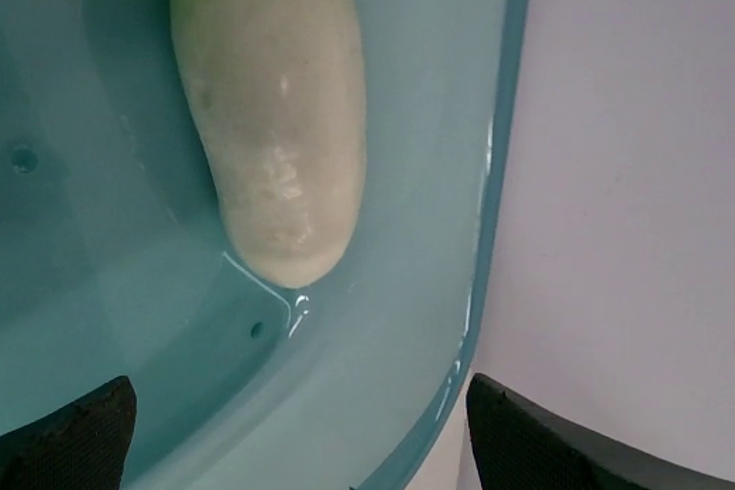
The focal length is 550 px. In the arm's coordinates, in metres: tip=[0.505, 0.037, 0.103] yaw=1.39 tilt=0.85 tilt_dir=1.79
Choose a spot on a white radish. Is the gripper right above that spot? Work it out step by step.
White radish: pixel (267, 48)
Where the gripper would land: (121, 276)
Offset right in the picture ≈ 0.036 m
Offset up in the picture ≈ 0.076 m
Picture right, in the arm's axes = (cos(yaw), sin(yaw)) = (cos(1.39), sin(1.39)) = (0.180, 0.984)
Picture up, in the arm's axes = (-sin(yaw), cos(yaw)) = (-0.984, 0.180)
Move = offset right * picture right + offset up * picture up = 0.036 * (0.180, 0.984) + 0.076 * (-0.984, 0.180) = (-0.068, 0.049) m
Target = tip + move = (0.505, 0.037) + (-0.068, 0.049) = (0.437, 0.086) m
Length of the move = sqrt((-0.068)^2 + 0.049^2) = 0.084 m
Lined up (within 0.02 m)? 0.084 >= 0.02, so no
